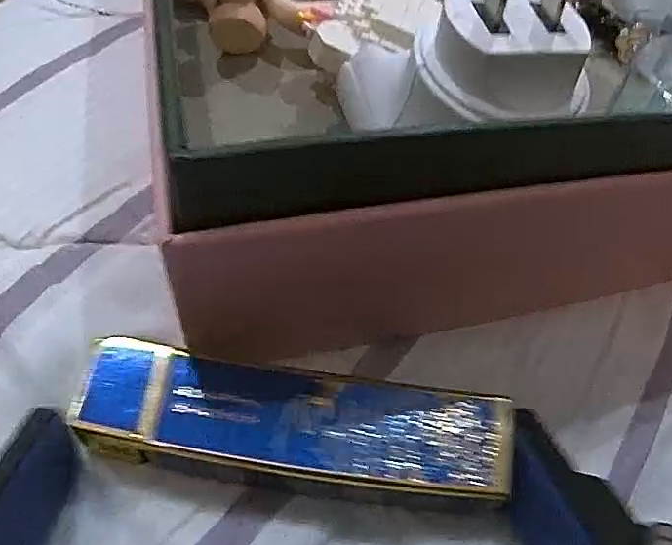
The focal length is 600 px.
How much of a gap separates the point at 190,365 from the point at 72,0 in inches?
6.17

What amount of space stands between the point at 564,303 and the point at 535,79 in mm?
56

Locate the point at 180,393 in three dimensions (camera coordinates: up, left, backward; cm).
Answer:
(-2.2, 2.7, -10.3)

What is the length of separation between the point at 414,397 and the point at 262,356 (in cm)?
3.1

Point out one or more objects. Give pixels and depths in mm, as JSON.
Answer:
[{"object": "blue foil box", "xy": [293, 427], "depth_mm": 102}, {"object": "white plug adapter", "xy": [488, 51], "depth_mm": 97}]

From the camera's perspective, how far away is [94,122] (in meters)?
0.153

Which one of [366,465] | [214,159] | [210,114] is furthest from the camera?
[210,114]

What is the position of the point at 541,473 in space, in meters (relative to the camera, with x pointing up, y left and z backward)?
(-0.034, -0.035, -0.093)

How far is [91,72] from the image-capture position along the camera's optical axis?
16.5 cm

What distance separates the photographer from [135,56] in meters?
0.170

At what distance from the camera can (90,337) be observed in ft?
0.385

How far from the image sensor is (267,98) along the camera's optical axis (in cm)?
16.1

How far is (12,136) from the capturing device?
0.483 ft

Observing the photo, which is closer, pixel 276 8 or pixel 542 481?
pixel 542 481

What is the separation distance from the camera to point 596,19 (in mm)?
192

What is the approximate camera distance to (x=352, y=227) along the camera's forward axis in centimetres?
9.1

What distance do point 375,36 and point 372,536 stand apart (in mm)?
110

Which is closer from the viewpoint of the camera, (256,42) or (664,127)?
(664,127)
